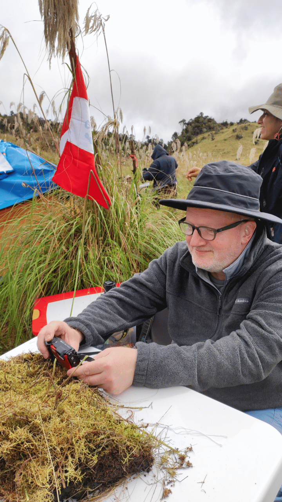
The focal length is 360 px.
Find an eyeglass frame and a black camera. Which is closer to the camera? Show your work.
Eyeglass frame: at (208, 228), depth ≈ 96.5 cm
Black camera: at (65, 353), depth ≈ 74.6 cm
Comparison: 74.6 < 96.5
Answer: black camera
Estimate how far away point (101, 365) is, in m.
0.739
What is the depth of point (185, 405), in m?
0.739
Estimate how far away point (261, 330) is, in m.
0.818
